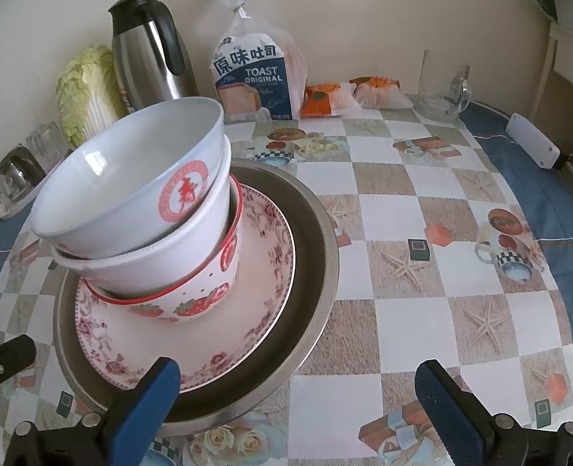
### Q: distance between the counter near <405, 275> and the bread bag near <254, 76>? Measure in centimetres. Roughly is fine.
Around 33 cm.

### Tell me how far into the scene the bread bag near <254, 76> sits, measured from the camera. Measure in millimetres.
Maybe 366 mm.

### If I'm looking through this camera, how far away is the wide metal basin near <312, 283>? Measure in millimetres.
Roughly 168 mm.

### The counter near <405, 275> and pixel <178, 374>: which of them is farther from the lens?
The counter near <405, 275> is further.

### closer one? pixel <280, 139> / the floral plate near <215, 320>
That's the floral plate near <215, 320>.

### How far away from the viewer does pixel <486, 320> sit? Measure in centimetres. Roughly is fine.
About 19 cm from the camera.

